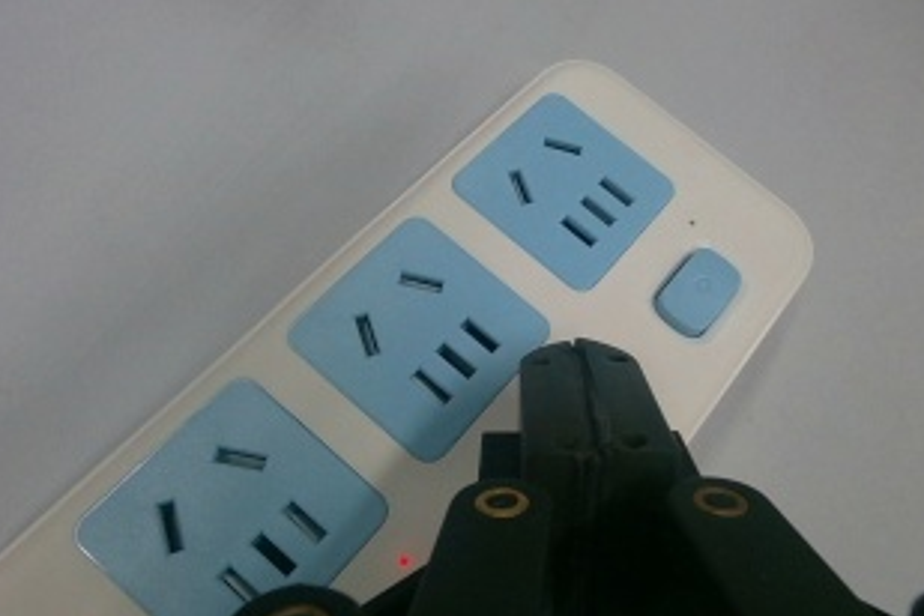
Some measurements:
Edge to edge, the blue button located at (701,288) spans 1.2 centimeters.
